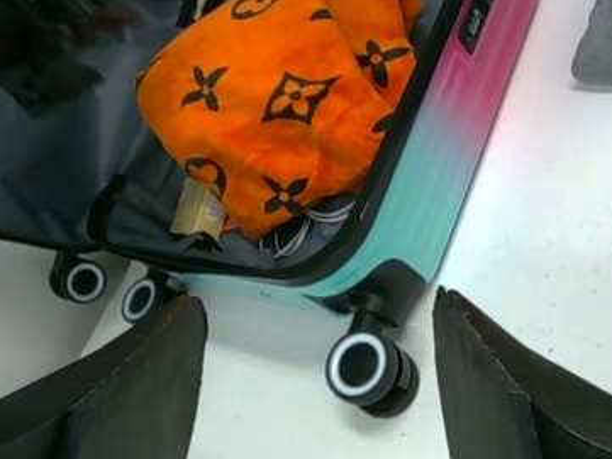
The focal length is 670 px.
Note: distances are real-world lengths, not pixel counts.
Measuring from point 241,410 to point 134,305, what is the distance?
189 millimetres

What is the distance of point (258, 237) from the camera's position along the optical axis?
65.6cm

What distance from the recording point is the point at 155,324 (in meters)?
0.123

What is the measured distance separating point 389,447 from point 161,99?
378 millimetres

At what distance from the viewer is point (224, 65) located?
60.8 cm

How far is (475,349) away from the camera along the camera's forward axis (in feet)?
0.347

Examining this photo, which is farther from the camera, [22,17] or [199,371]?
[22,17]

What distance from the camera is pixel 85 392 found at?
0.092 m

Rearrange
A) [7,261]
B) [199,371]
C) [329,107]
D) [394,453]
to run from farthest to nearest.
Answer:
[7,261]
[329,107]
[394,453]
[199,371]

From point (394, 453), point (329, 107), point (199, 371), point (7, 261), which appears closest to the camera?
point (199, 371)

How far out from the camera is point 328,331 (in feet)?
1.911

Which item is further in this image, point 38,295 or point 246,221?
point 38,295

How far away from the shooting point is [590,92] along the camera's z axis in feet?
1.679

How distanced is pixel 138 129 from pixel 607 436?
76.1 centimetres

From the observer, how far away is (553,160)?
505mm

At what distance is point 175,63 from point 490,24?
29.6 centimetres

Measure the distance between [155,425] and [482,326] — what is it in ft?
0.192

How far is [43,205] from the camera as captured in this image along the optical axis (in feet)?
2.518

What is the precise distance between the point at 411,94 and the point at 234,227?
0.282m

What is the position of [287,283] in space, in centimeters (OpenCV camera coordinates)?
(-1.3, 3.8, 47.5)

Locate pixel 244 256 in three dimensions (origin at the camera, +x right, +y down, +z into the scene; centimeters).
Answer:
(-5.9, 2.6, 66.1)

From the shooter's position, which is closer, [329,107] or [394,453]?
[394,453]

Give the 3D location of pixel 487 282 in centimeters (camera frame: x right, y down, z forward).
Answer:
(13.6, 3.9, 49.4)
